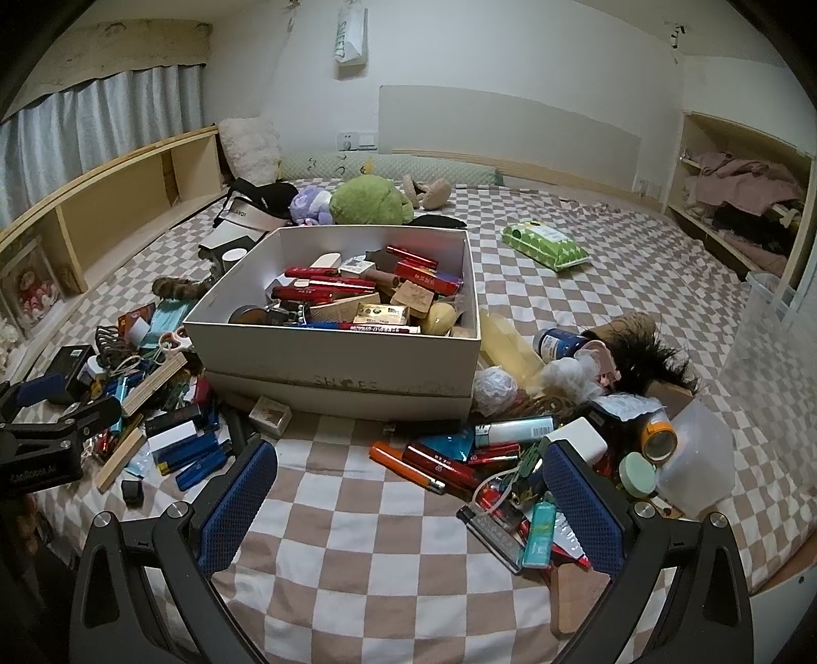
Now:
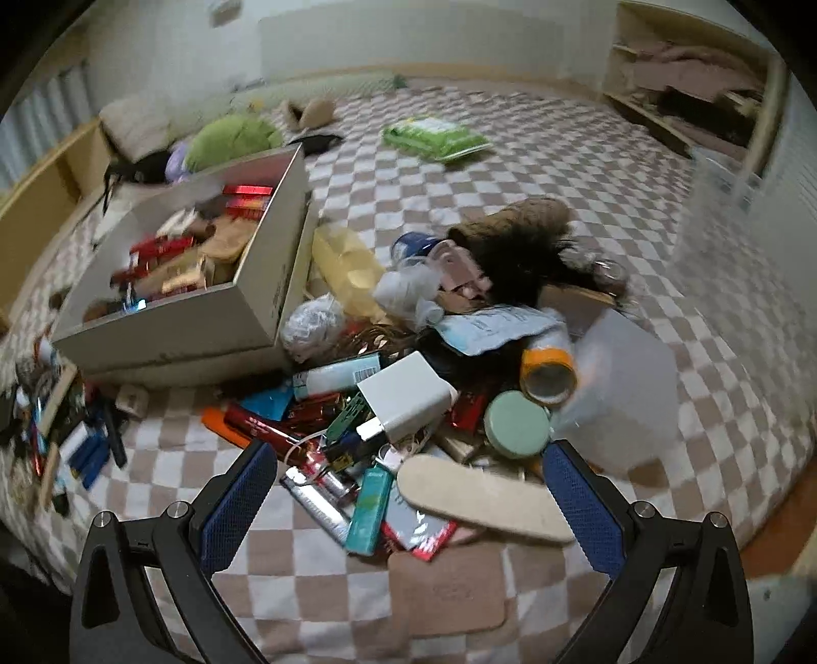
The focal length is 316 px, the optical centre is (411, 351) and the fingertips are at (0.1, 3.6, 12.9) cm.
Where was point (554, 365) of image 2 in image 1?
[664, 434]
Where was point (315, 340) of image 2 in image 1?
[505, 400]
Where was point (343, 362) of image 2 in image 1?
[524, 420]
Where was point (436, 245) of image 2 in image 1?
[587, 343]
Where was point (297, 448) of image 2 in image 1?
[486, 484]
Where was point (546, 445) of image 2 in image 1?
[654, 490]
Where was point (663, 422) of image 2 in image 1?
[724, 482]
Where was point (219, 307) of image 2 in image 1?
[446, 353]
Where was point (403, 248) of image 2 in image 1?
[555, 341]
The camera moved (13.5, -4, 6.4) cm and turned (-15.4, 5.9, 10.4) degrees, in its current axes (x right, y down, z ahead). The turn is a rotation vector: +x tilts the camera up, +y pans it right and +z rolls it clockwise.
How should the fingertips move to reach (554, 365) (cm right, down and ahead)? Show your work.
Same point in image 1: (664, 434)
Lens distortion: too large to triangulate
Depth ≈ 20.5 cm
Right of the camera ≈ 10.0 cm
Down from the camera ≈ 1.0 cm
Offset = (right, down, depth) - fingertips = (10.0, 1.0, 20.5) - (0.1, 3.6, 12.9) = (9.9, -2.6, 7.6) cm
Between the fingers? no
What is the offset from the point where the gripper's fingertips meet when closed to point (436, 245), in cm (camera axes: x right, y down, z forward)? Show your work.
Same point in image 1: (587, 343)
Lens distortion: too large to triangulate
Depth ≈ 26.2 cm
Right of the camera ≈ 2.2 cm
Down from the camera ≈ -9.1 cm
Offset = (right, down, depth) - fingertips = (2.2, -9.1, 26.2) - (0.1, 3.6, 12.9) = (2.1, -12.7, 13.3) cm
Between the fingers? no
